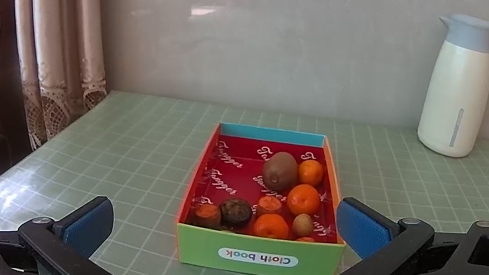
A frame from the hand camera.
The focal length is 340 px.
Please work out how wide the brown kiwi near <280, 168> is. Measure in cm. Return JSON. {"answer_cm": 4.6}
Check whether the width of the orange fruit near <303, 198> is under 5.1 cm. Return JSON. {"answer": true}
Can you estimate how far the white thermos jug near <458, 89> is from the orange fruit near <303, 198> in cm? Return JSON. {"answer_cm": 36.7}
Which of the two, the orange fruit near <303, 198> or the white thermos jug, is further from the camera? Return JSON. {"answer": "white thermos jug"}
